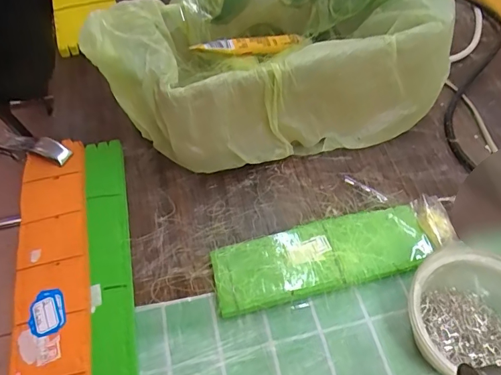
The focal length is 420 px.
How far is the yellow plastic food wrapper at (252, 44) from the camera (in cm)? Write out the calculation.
Opposite edges: (189, 48), (301, 40)
Actual size ≈ 11.0 cm
Size in pixels = √((301 - 189)² + (48 - 40)²) = 112 px
Distance from the camera = focal length × actual size / size in pixels = 420 × 11.0 / 112 = 41.2 cm
